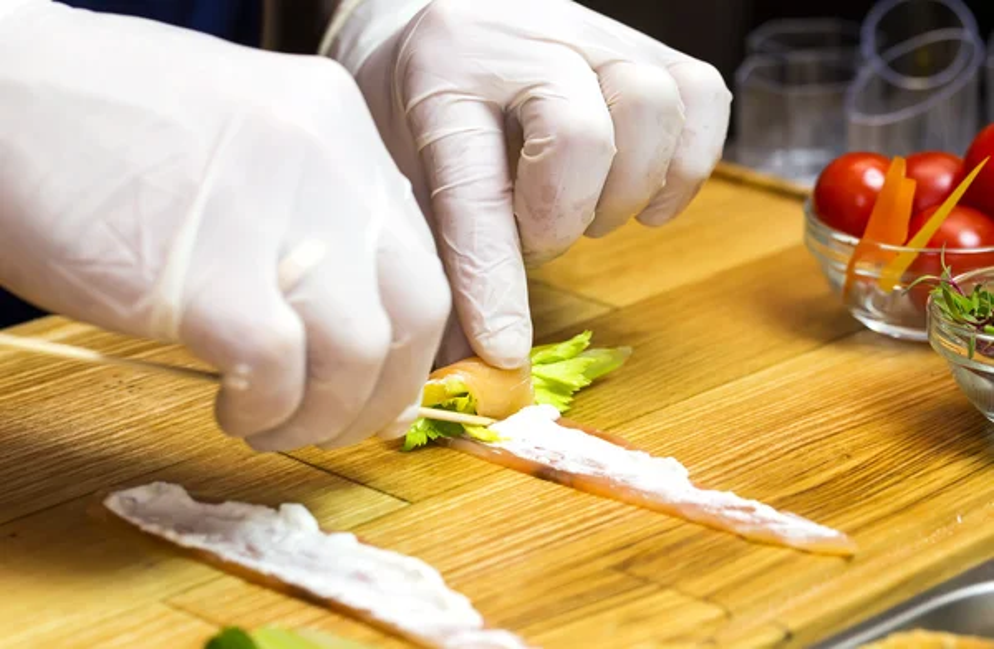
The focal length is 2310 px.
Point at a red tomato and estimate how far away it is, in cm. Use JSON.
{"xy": [850, 191], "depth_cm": 93.3}
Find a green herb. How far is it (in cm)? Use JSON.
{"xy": [545, 383], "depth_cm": 88.3}
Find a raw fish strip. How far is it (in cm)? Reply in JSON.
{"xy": [640, 479], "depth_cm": 80.5}
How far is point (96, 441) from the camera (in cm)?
85.1
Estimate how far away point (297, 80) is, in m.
0.755
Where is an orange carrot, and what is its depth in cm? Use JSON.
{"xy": [885, 221], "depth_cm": 91.6}
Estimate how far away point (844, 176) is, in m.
0.937
